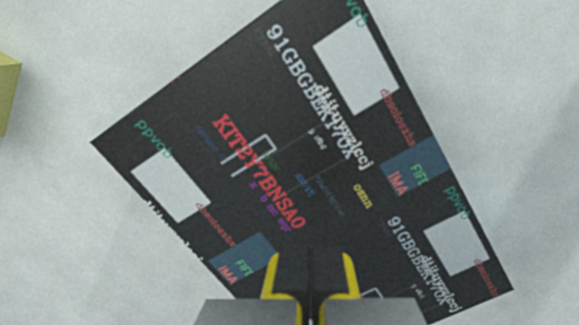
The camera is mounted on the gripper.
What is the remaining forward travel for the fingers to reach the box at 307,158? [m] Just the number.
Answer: 0.035
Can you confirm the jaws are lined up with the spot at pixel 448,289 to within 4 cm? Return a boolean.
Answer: false
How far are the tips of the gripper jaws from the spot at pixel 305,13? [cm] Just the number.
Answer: 9.0
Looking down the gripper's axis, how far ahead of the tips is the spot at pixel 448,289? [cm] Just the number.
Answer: 4.2
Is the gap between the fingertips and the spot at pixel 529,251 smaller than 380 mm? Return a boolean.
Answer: true
